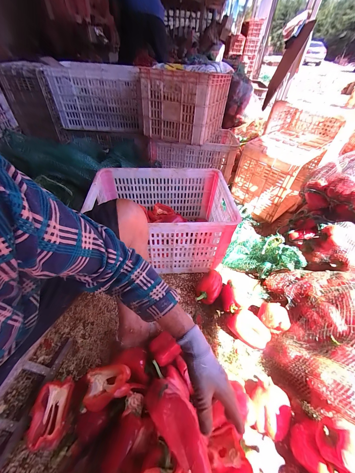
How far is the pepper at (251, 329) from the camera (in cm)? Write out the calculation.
Opposite edges: (230, 314), (266, 346)
Real size: about 15.3 cm
Apparent size = sqrt((266 - 230)^2 + (346 - 314)^2) = 48 px
Focal length: about 190 px
Distance = focal length * real size / apparent size = 190 * 15.3 / 48 = 60.6 cm
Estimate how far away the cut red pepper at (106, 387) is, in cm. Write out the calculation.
Opposite edges: (87, 389), (130, 389)
Real size: about 9.9 cm
Apparent size = 130 - 87 = 43 px
Distance = focal length * real size / apparent size = 190 * 9.9 / 43 = 43.7 cm
